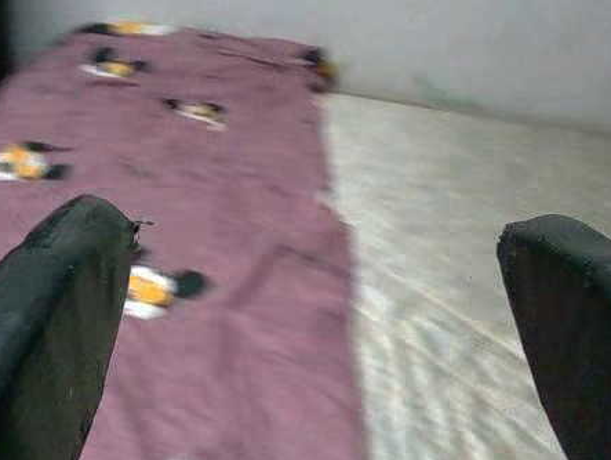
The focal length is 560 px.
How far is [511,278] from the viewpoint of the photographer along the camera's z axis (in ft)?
0.345

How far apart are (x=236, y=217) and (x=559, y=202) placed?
621 millimetres

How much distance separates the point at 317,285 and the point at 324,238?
0.107 metres

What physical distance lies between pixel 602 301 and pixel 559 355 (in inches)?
0.59

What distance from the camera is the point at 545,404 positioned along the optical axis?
0.305 feet

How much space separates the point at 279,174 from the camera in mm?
914

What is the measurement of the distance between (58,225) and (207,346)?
534 millimetres

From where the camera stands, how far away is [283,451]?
0.501m

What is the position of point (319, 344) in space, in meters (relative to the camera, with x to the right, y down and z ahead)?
(0.014, 0.125, 0.622)

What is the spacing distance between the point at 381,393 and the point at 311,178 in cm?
41.0

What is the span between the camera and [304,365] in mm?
590

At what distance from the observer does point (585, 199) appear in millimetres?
1093

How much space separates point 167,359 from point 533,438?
38.2 cm

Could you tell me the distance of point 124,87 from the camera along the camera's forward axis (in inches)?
42.03

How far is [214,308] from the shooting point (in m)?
0.647

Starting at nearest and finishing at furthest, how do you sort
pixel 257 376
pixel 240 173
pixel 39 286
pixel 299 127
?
pixel 39 286, pixel 257 376, pixel 240 173, pixel 299 127

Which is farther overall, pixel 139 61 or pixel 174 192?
pixel 139 61

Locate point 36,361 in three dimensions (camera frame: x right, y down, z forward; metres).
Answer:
(-0.030, 0.015, 0.061)

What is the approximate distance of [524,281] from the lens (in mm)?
98

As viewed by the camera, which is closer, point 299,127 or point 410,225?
point 410,225

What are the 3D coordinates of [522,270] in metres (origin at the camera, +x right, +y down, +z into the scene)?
(0.037, 0.007, 0.099)

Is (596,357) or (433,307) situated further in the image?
(433,307)

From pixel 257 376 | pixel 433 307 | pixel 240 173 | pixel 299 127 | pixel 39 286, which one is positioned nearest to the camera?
pixel 39 286
